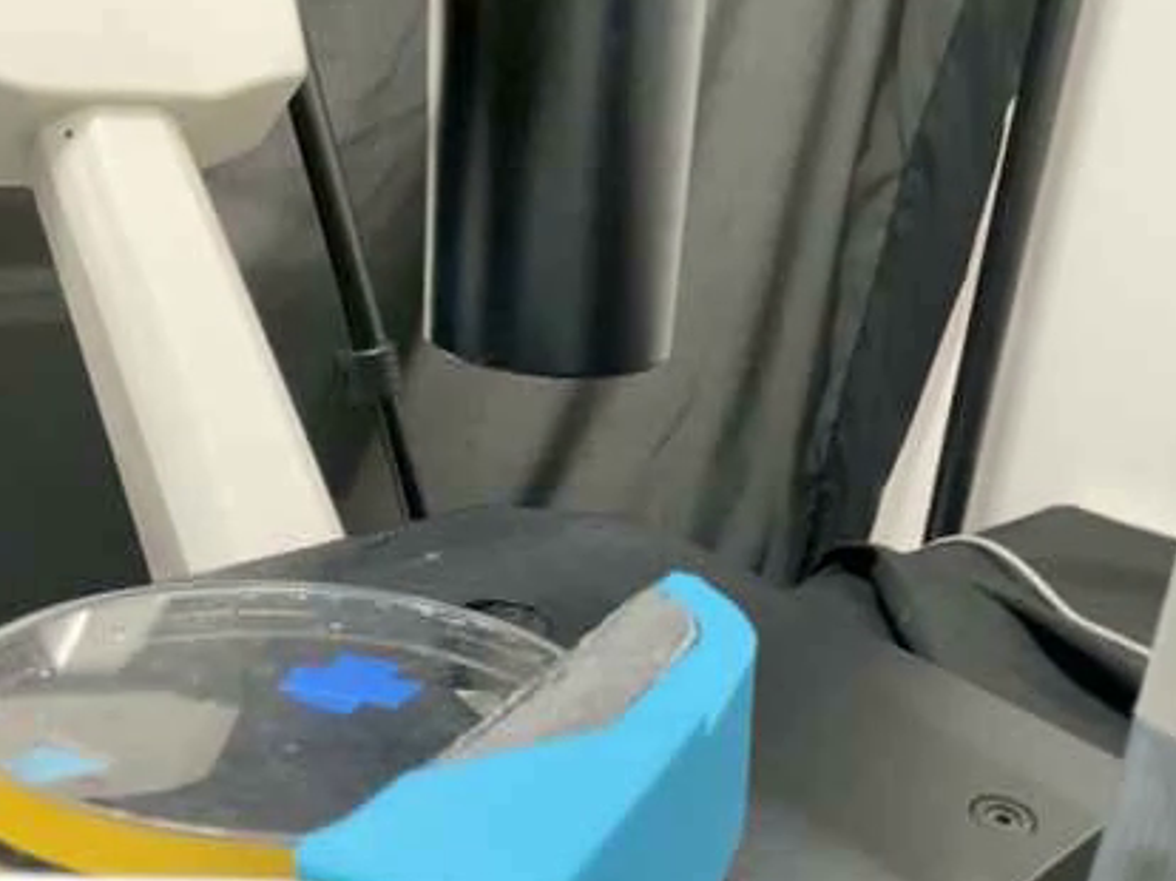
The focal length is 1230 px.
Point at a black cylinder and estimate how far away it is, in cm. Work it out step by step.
Position in the image: (566, 52)
Edge pixels: (433, 137), (691, 156)
Apparent span = √((691 − 433)² + (156 − 137)²) = 259 px
True span ≈ 4.2 cm
Depth = focal length × true span / apparent span = 1230 × 4.2 / 259 = 19.9 cm
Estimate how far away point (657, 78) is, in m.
0.197
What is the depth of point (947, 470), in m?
0.976
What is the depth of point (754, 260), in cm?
97.8
